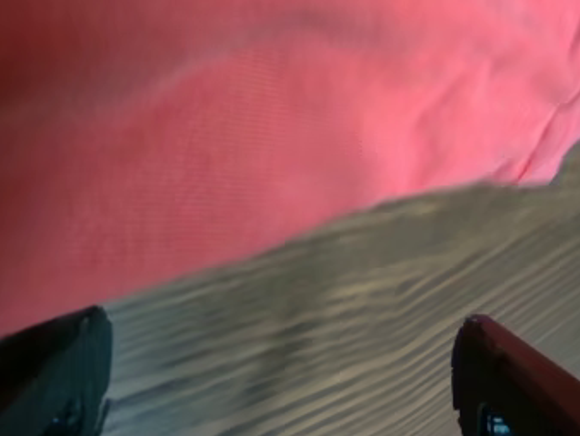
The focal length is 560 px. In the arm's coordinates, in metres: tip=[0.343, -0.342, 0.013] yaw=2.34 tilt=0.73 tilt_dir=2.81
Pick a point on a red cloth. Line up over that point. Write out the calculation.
Red cloth: pixel (167, 54)
Going straight down, the gripper lands at: (209, 289)
Gap right in the image ≈ -0.009 m
Gap up in the image ≈ 0.047 m
Image right, in the arm's axes = (cos(yaw), sin(yaw)) = (cos(2.34), sin(2.34)) = (-0.696, 0.718)
Image up, in the arm's axes = (-sin(yaw), cos(yaw)) = (-0.718, -0.696)
Move = gap right * image right + gap up * image up = -0.009 * (-0.696, 0.718) + 0.047 * (-0.718, -0.696) = (-0.027, -0.039) m
Target = tip + move = (0.343, -0.342) + (-0.027, -0.039) = (0.316, -0.381) m
Length of the move = sqrt((-0.027)^2 + (-0.039)^2) = 0.047 m
Lined up to begin with (within 0.02 m)? 0.047 >= 0.02, so no
